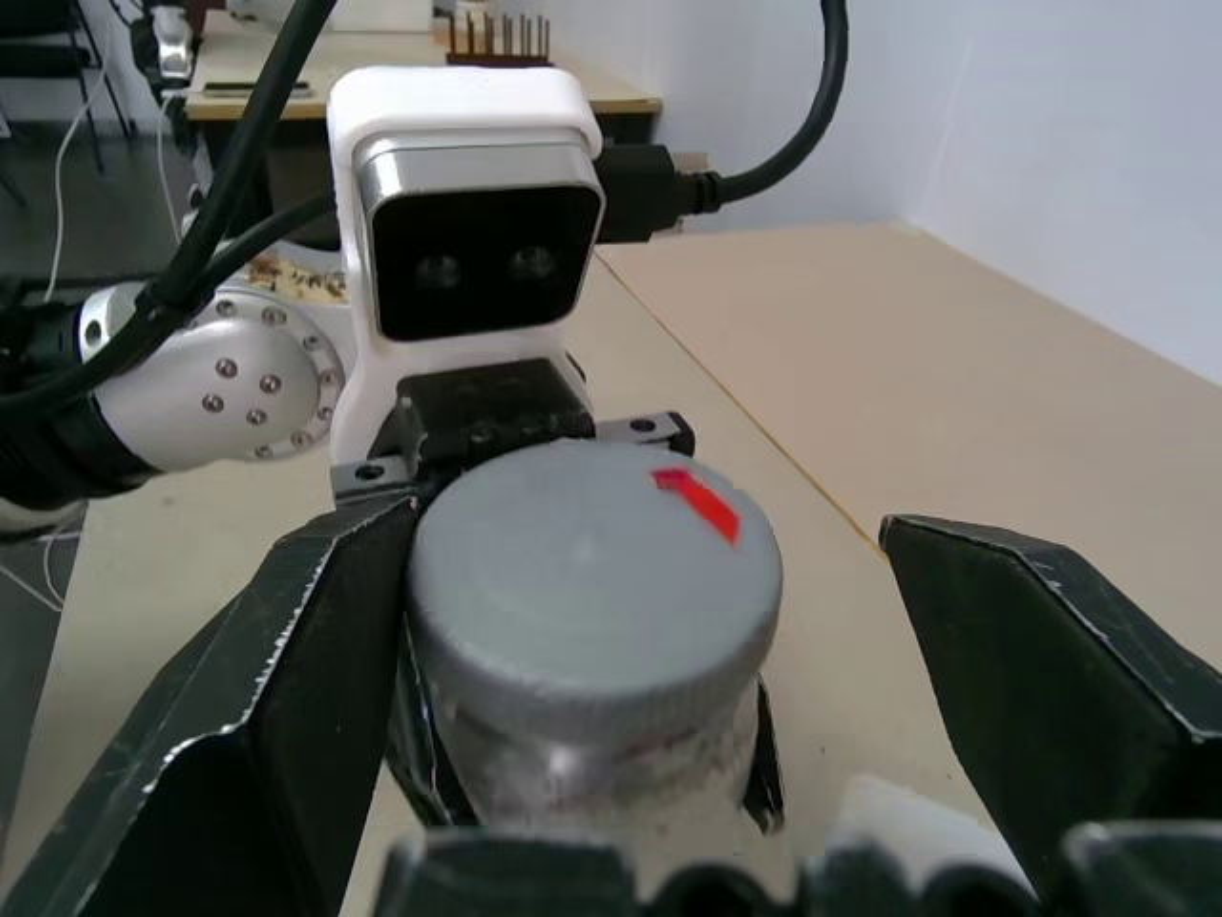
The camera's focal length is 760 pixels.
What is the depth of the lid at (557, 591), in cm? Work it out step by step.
True size ~ 4.5 cm
Edge pixels: (411, 591), (779, 591)
Size in pixels = 779 - 411 = 368 px
Distance = focal length * true size / size in pixels = 760 * 4.5 / 368 = 9.3 cm
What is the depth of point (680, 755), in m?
0.088
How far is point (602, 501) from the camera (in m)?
0.104
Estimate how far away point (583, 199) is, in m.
0.131
